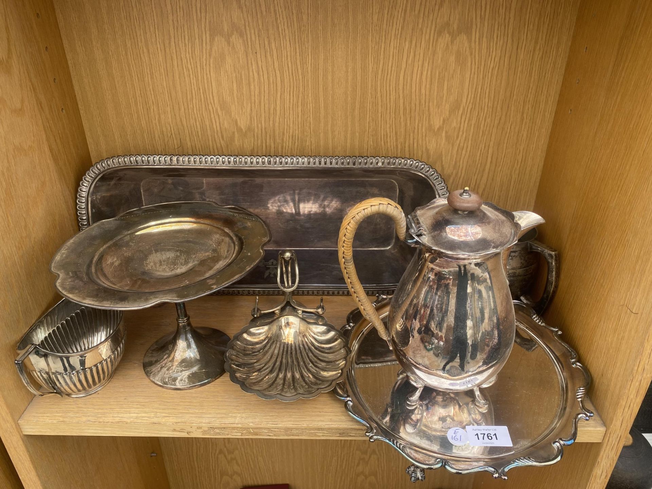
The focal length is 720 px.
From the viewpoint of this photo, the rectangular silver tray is 88.0 cm away.
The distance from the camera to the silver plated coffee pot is 67.4 cm.
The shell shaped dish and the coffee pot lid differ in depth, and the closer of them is the coffee pot lid.
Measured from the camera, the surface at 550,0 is 79.0 cm away.
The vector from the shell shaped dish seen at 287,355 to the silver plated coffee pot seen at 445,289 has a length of 20.6 cm.
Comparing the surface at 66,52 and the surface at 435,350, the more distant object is the surface at 66,52.
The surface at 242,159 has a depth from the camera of 85.4 cm.
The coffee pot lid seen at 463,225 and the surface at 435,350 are 12.4 cm apart.
